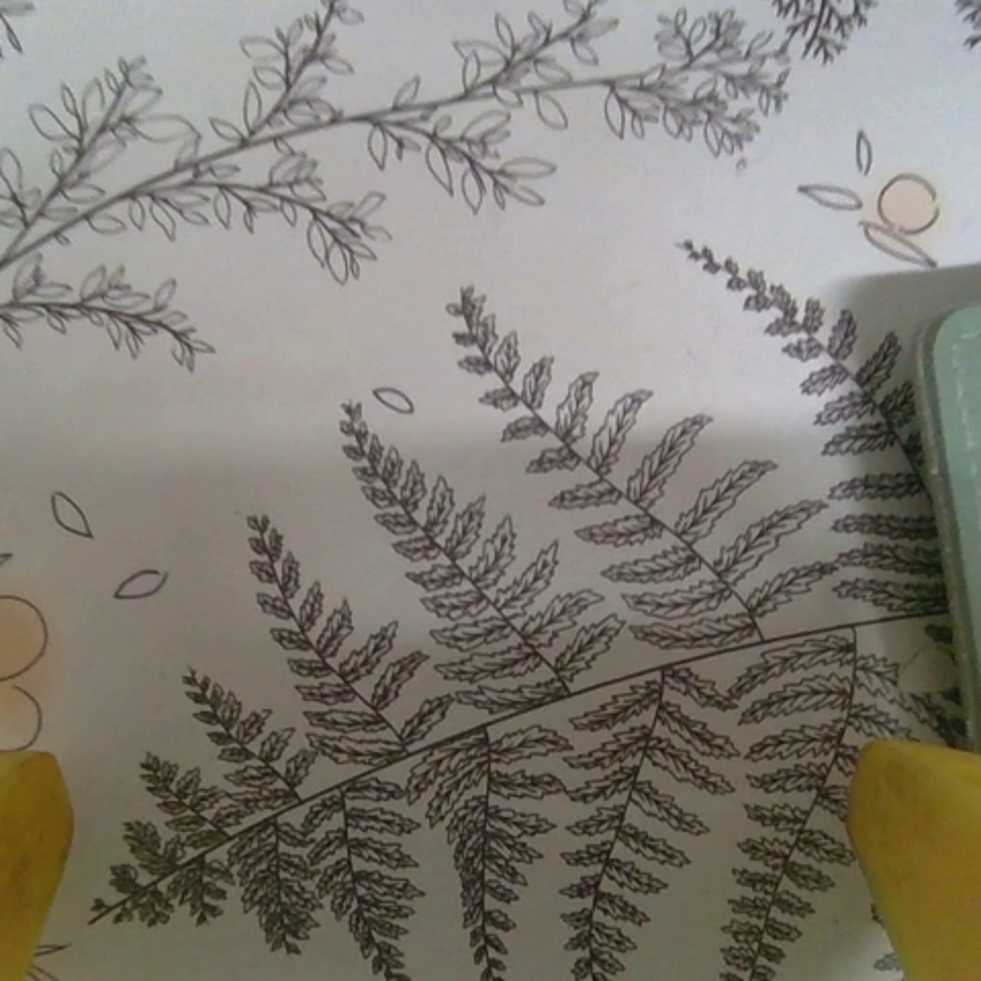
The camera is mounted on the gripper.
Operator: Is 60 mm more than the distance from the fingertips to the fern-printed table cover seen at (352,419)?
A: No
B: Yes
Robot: B: Yes
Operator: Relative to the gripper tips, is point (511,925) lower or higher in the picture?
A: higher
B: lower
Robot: B: lower
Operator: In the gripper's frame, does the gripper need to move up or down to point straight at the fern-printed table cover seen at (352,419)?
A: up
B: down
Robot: A: up
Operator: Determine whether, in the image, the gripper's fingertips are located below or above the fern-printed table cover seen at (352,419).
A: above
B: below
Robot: B: below
